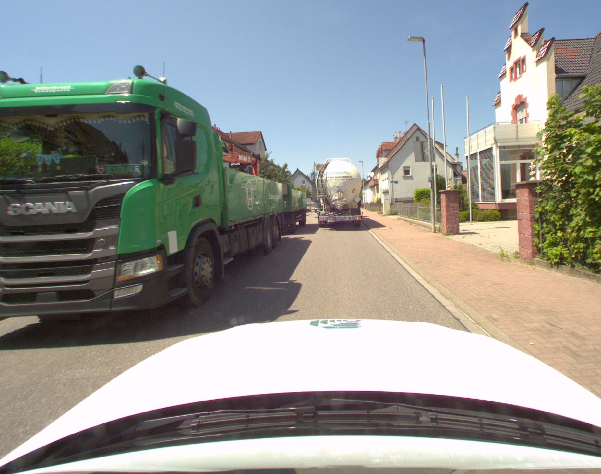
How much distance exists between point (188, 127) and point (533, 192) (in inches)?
262

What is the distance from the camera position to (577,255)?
5413 mm

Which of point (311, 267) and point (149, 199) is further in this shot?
point (311, 267)

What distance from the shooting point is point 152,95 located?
4.01 meters

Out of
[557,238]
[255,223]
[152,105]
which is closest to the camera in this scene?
[152,105]

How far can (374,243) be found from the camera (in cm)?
1122

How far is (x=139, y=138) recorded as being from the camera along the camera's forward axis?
249 inches

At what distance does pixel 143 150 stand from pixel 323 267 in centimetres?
445

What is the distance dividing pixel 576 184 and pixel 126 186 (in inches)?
270

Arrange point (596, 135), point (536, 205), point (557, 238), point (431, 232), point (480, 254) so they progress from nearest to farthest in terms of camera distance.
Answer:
1. point (596, 135)
2. point (557, 238)
3. point (536, 205)
4. point (480, 254)
5. point (431, 232)

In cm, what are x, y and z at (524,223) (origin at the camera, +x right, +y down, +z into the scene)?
(481, -27, 634)

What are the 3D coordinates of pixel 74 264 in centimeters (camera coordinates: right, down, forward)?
(-292, 32, 449)

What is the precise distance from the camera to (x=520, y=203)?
6.38m

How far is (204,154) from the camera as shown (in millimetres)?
4576

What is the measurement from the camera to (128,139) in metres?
6.32

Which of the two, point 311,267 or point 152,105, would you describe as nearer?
point 152,105

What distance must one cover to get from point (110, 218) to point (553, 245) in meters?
7.44

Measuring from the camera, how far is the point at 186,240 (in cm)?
463

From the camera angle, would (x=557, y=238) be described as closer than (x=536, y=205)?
Yes

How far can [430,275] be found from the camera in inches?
237

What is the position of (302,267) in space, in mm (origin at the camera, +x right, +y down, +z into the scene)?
(67, 683, 7477)

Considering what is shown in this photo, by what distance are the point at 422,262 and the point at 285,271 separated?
320 centimetres

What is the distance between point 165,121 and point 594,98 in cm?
666
